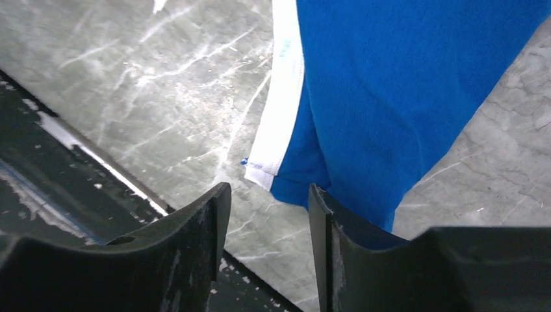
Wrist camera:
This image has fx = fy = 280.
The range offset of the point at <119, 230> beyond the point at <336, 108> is 0.061 m.
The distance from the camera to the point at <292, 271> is 0.201 m.
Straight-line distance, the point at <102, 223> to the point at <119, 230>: 0.015 m.
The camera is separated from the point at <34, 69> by 0.196 m.
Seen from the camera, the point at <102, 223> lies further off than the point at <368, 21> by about 0.071 m.
